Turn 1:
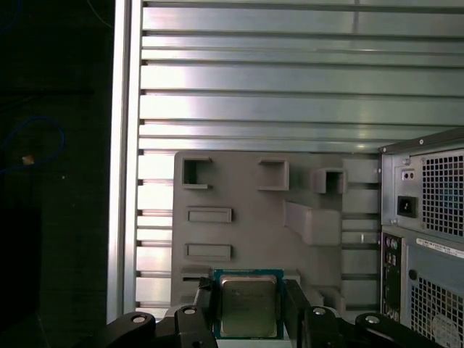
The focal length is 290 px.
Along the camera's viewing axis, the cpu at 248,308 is 14.8 cm out.
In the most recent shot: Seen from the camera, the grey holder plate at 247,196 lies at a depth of 36.8 cm.
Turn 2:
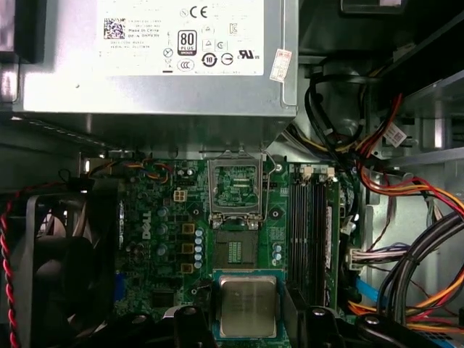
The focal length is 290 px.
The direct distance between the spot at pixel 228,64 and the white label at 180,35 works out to 2.6 cm.
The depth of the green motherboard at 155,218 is 27.2 cm.
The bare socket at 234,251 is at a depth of 26.9 cm.
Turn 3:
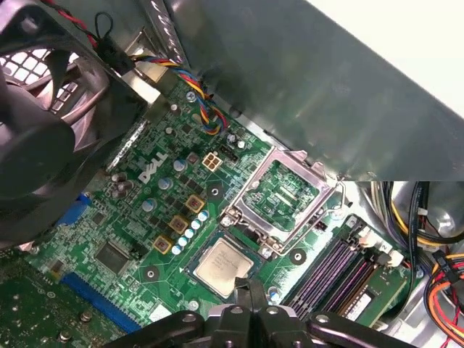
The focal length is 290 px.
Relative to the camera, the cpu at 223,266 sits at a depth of 20.0 cm.
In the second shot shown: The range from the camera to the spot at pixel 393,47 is 26.0 cm.
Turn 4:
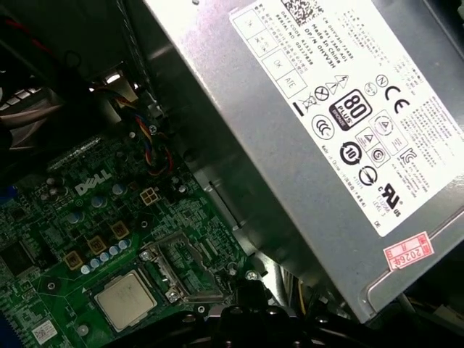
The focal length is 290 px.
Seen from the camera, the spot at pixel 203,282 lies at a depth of 21.2 cm.
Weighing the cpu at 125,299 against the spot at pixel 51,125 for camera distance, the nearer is the spot at pixel 51,125.
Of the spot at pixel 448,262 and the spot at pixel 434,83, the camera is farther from the spot at pixel 448,262.
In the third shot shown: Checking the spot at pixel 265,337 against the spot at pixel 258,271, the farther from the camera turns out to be the spot at pixel 258,271.
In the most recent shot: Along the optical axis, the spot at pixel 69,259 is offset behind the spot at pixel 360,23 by 10.8 cm.
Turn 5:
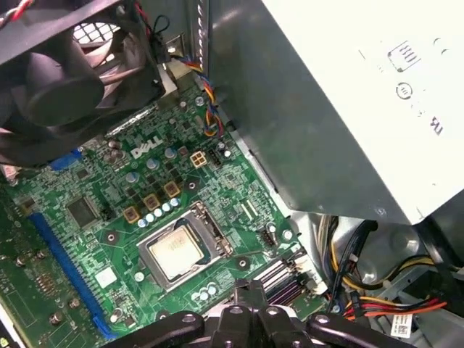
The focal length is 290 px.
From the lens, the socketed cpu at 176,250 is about 22.3 cm away.
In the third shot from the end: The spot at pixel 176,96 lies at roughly 20.9 cm from the camera.
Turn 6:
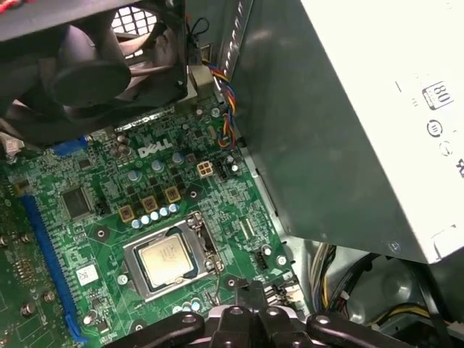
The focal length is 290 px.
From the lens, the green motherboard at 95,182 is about 22.1 cm away.
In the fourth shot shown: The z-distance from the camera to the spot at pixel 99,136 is 21.2 cm.
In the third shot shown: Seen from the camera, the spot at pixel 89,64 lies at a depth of 12.6 cm.
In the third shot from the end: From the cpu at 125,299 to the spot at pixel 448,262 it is 22.3 cm.
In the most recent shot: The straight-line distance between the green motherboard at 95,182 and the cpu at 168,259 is 8.2 cm.
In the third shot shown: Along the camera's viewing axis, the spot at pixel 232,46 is 11.9 cm out.
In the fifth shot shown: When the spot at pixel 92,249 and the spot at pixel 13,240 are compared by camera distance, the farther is the spot at pixel 92,249.
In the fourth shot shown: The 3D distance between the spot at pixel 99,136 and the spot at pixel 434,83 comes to 20.4 cm.
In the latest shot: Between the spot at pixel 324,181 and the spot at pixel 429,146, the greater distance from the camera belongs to the spot at pixel 324,181.
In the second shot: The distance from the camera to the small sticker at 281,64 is 13.2 cm.
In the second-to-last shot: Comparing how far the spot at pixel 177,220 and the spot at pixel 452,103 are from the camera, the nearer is the spot at pixel 452,103.
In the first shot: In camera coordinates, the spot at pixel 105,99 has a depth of 122.7 cm.
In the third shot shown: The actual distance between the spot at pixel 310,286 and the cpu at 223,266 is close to 6.3 cm.
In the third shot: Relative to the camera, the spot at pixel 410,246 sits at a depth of 18.9 cm.
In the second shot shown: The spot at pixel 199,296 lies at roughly 13.9 cm from the camera.
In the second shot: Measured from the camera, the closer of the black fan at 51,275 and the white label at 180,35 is the white label.
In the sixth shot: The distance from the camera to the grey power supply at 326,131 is 12.3 cm.
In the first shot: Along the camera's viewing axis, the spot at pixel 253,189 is 36.8 cm out.
